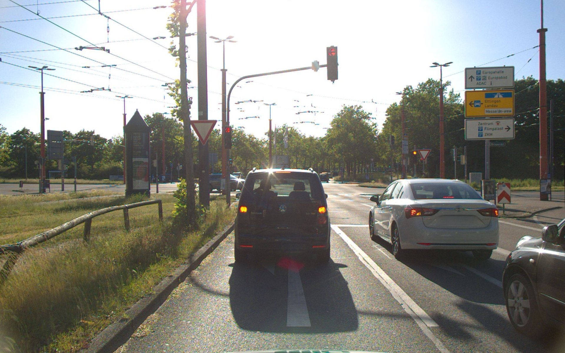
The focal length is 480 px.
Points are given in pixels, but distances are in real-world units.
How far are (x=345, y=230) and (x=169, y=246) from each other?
20.2ft

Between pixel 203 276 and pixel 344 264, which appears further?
pixel 344 264

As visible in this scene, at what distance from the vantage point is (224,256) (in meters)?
9.16

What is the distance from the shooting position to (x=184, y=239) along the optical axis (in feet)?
31.7

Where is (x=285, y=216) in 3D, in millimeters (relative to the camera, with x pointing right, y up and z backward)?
(-21, -686, -8047)

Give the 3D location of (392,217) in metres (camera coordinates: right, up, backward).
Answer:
(2.11, -0.84, -9.53)

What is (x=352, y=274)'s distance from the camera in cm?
747

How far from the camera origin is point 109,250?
298 inches

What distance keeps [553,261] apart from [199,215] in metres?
9.63

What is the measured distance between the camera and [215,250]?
31.7 ft

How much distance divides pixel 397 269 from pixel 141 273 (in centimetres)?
402

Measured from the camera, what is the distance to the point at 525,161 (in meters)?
65.8

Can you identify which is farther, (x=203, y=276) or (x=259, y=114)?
(x=259, y=114)

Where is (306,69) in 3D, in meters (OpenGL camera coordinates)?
(0.70, 3.64, -17.44)

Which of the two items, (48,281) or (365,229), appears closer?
(48,281)

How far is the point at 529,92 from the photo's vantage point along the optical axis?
212 feet

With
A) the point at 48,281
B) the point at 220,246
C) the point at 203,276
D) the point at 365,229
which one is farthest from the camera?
the point at 365,229

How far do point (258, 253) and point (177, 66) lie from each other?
610cm

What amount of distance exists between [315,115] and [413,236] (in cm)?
2861

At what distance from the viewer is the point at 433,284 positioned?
270 inches

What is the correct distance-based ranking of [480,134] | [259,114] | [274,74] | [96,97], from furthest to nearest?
[259,114], [96,97], [480,134], [274,74]

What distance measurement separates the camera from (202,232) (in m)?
11.5

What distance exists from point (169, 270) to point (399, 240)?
176 inches
